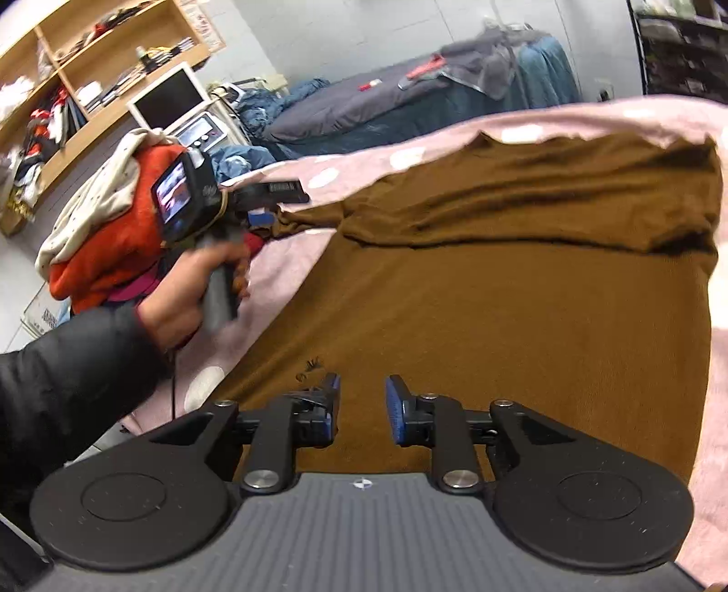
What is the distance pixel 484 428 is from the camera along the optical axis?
8.5 centimetres

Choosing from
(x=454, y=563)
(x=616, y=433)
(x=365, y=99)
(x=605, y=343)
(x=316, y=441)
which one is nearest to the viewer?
(x=454, y=563)

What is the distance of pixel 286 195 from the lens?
363mm

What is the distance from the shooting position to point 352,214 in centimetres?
44.6

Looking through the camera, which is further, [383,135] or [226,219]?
[383,135]

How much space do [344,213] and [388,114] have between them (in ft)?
2.544

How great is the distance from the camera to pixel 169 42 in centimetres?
120.3

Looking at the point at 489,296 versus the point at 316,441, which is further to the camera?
the point at 489,296

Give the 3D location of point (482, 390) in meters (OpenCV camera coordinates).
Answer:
(0.073, 0.057, 0.196)

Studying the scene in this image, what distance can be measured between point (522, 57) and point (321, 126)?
0.899m

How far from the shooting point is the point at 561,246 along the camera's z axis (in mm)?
242

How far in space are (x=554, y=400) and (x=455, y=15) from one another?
67.58 inches

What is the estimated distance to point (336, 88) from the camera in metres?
1.710

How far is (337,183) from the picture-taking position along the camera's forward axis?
61.5 centimetres

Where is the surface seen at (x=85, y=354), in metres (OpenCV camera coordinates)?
(-0.262, 0.052, 0.234)

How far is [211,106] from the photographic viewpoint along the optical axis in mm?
1266

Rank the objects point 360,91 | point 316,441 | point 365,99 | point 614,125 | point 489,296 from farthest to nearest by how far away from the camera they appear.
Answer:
point 360,91, point 365,99, point 614,125, point 489,296, point 316,441

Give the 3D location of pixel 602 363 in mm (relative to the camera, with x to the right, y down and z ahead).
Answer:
(139, 38, 161)

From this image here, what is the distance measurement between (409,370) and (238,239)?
21.5 cm

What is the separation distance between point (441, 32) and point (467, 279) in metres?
1.654

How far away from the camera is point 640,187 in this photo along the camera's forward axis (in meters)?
0.215

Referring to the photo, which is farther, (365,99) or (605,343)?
(365,99)

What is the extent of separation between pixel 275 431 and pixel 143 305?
277 millimetres
